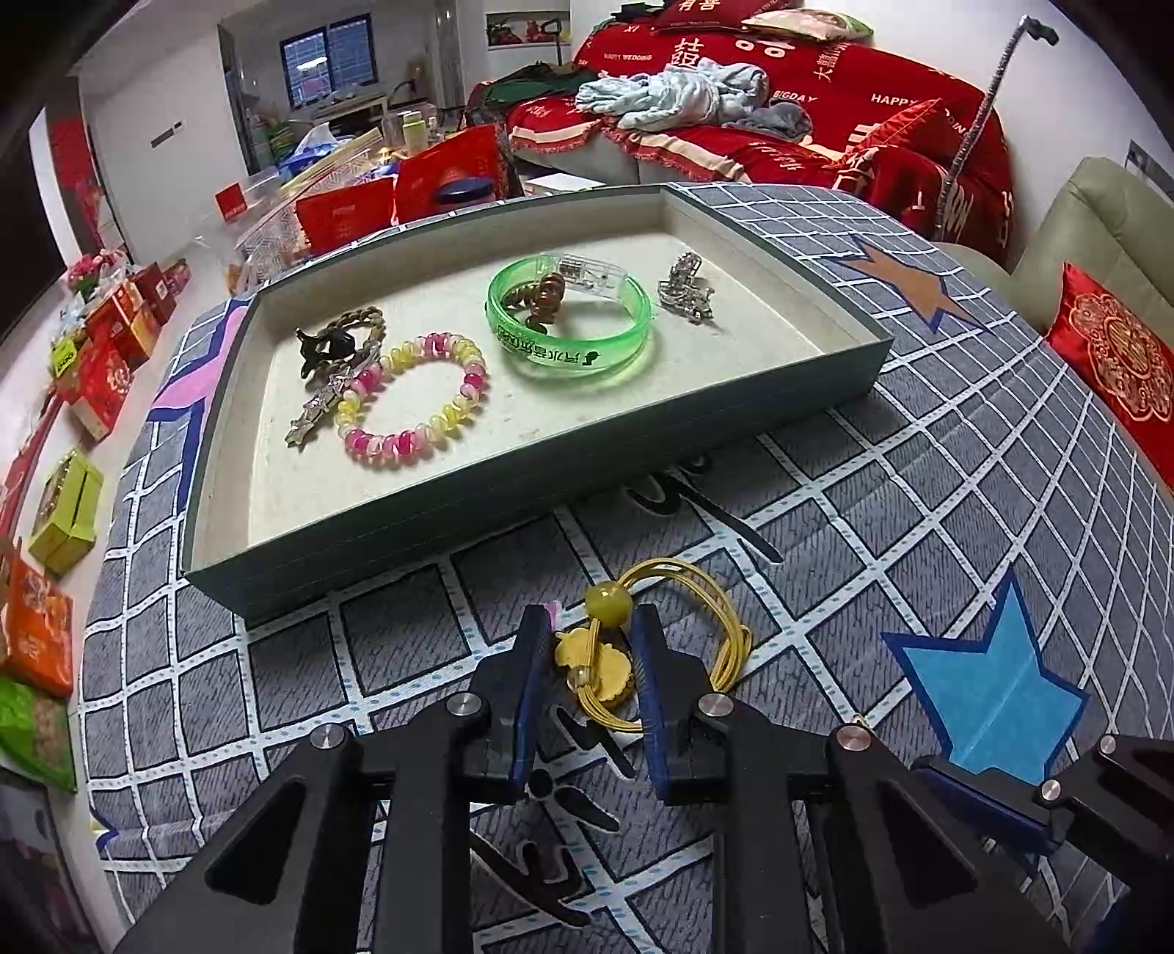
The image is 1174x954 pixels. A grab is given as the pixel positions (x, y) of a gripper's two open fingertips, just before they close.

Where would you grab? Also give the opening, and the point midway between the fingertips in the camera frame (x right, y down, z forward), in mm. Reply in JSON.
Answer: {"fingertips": [[560, 285], [641, 367]], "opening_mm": 82, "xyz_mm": [2, -87, 203]}

